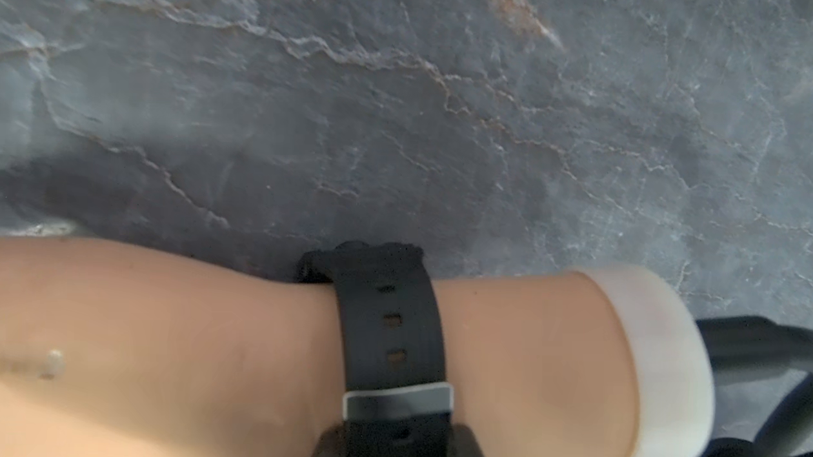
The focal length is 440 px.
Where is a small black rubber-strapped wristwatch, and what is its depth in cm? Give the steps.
Pixel: (400, 396)
Edge pixels: (343, 406), (450, 386)
Size in pixels = sqrt((450 - 343)^2 + (406 - 386)^2) = 109 px
Physical size ≈ 2.0 cm
Distance = focal length * physical size / size in pixels = 440 * 2.0 / 109 = 8.1 cm
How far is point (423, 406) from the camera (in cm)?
7.8
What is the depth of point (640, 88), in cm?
16.6
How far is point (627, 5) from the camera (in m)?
0.153
